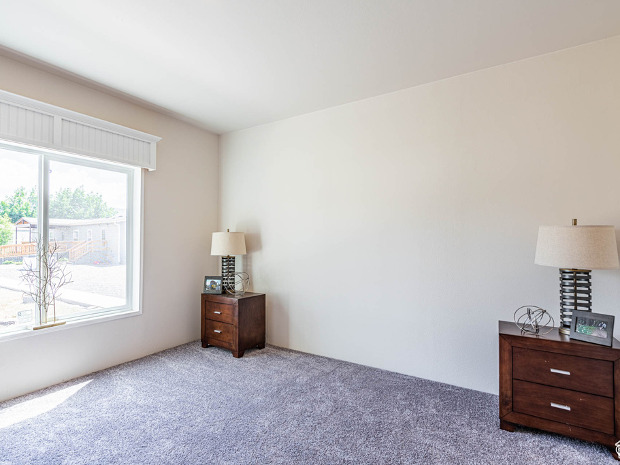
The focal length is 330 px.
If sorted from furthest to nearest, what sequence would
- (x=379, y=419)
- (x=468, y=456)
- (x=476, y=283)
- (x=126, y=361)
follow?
(x=126, y=361) → (x=476, y=283) → (x=379, y=419) → (x=468, y=456)

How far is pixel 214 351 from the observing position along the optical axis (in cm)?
360

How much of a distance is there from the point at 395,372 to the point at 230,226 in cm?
255

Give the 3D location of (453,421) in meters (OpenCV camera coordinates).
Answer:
(0.97, 1.28, 2.28)

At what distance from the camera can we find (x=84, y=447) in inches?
75.3

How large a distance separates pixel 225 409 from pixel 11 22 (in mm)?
2947

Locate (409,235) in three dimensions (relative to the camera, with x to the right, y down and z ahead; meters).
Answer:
(0.89, 0.02, 3.03)

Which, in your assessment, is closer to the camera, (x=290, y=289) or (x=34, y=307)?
(x=34, y=307)

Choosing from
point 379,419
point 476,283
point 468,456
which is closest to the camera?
point 468,456

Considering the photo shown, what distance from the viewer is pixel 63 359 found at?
2.77 meters

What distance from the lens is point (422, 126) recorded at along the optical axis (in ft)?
9.80

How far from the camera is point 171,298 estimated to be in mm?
3716

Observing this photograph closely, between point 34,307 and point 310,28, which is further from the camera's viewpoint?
point 34,307

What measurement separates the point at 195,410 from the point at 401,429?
56.5 inches

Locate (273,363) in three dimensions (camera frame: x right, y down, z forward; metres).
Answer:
(-0.37, 1.30, 3.28)

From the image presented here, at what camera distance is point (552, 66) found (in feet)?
8.27

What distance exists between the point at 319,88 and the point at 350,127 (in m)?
0.53

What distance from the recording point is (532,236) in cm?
255

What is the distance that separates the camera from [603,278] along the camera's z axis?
2.35 m

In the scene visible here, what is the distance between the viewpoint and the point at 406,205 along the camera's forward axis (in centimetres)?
305

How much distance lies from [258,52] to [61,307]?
2.73 meters

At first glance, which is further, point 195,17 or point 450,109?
point 450,109

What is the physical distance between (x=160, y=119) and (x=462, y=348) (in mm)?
3750
